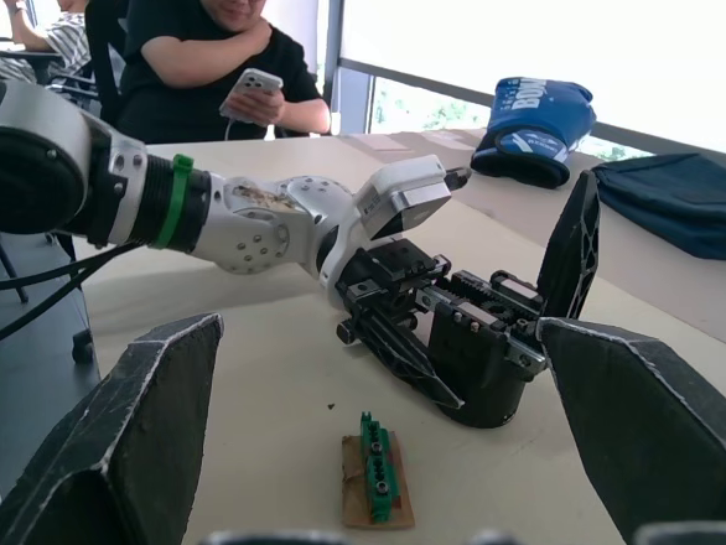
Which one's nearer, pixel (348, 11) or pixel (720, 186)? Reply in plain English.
Pixel (720, 186), it seems.
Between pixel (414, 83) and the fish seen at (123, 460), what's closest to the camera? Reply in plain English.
I don't see a fish.
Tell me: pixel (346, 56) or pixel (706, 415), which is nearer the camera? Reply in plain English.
Pixel (706, 415) is closer to the camera.
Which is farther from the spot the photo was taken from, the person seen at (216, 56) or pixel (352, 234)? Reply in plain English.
My answer is the person seen at (216, 56).
